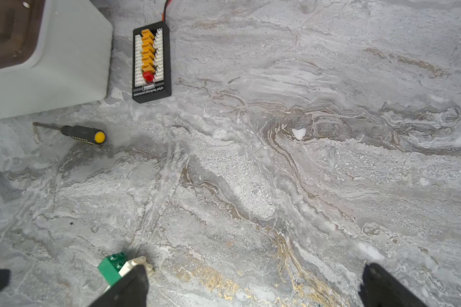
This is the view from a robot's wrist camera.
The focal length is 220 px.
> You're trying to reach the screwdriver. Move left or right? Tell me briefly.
left
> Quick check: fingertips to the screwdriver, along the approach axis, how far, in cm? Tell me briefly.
About 29.0 centimetres.
